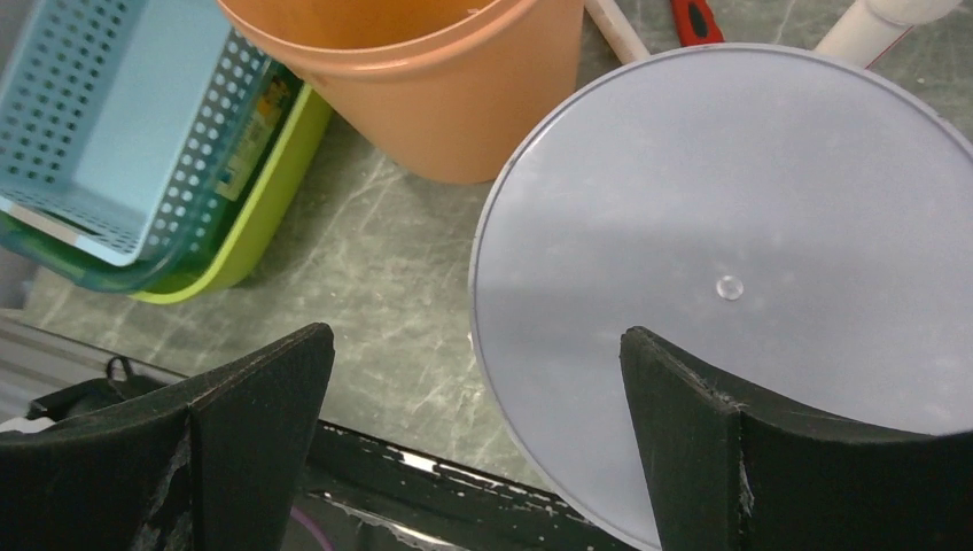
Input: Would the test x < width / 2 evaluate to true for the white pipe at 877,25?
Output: no
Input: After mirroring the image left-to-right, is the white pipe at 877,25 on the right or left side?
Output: left
